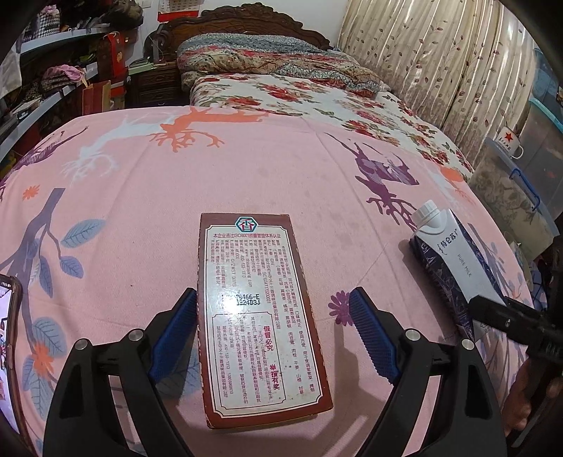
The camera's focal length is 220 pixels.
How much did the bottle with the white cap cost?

Can't tell from the photo.

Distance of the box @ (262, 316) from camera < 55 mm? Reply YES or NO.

NO

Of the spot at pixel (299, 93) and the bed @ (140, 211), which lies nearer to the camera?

the bed @ (140, 211)

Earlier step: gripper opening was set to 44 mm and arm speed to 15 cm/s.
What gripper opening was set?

The gripper opening was set to 44 mm.

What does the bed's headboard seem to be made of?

It seems to be made of dark carved wood.

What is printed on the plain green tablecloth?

The tablecloth is pink, not plain green, and it has coral-like and leafy designs on it.

